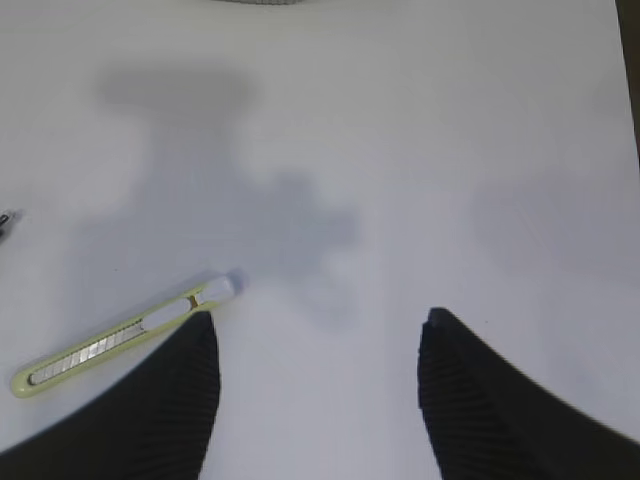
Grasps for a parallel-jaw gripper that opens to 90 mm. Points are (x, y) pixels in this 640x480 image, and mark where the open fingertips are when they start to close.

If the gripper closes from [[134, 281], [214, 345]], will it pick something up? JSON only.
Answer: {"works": false, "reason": "slips"}

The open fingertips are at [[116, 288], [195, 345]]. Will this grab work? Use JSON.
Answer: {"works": true}

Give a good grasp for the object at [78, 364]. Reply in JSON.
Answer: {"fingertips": [[109, 287], [163, 375]]}

